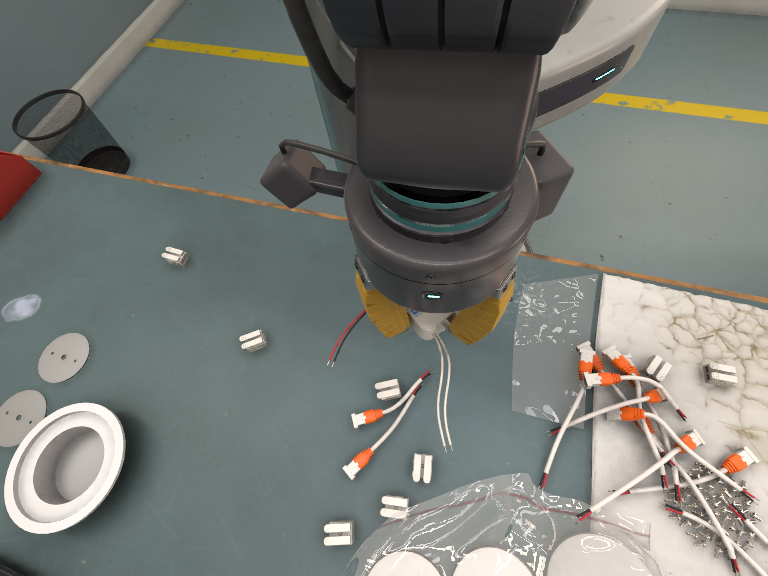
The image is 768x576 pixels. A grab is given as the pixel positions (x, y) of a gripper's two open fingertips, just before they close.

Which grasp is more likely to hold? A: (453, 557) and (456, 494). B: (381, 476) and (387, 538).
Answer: B

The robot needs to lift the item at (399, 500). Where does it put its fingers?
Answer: [[392, 531], [397, 482]]

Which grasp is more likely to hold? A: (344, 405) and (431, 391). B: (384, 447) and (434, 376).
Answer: A

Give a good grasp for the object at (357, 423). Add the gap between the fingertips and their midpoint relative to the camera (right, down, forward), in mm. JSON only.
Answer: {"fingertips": [[378, 375], [403, 441]], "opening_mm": 67, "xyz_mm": [6, 118, 375]}

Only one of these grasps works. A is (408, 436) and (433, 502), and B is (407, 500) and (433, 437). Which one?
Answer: A

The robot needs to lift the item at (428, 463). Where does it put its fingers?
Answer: [[401, 465], [444, 470]]

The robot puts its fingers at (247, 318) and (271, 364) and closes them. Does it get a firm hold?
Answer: Yes

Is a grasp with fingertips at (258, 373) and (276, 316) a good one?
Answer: No

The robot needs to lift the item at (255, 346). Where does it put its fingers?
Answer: [[251, 327], [260, 358]]

